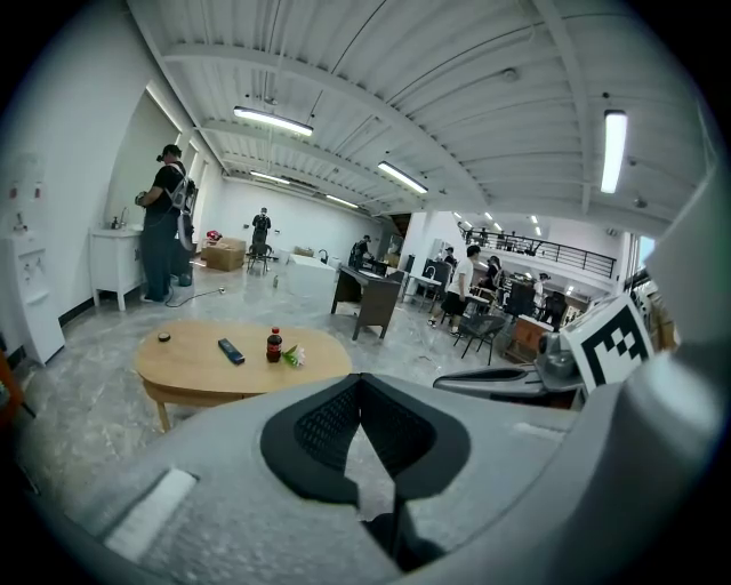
What's the depth to the surface at 255,210? In metres, please. Roughly is fine. Reply in plain English.
Answer: The image puts the surface at 255,210 at a depth of 4.8 meters.
Work out how far the surface at 384,139 is from the camera's viewpoint. In metres, please. Roughly is fine. Reply in plain English.
Answer: The image puts the surface at 384,139 at a depth of 2.3 meters.
Which one is less deep in the scene, the surface at 217,216 or the surface at 353,353? Reply in plain English.
Answer: Measured from the camera, the closer of the surface at 217,216 and the surface at 353,353 is the surface at 353,353.
Depth of the surface at 283,283 from the viewer? In metres, please. Roughly is fine. Reply in plain English.
Answer: Seen from the camera, the surface at 283,283 lies at a depth of 3.5 meters.
Estimate the real-world distance between the surface at 356,336 and the surface at 364,203. In metres, please. Roughly is fine. Reply in plain English.
Answer: A straight line from the surface at 356,336 to the surface at 364,203 would be 5.3 meters long.
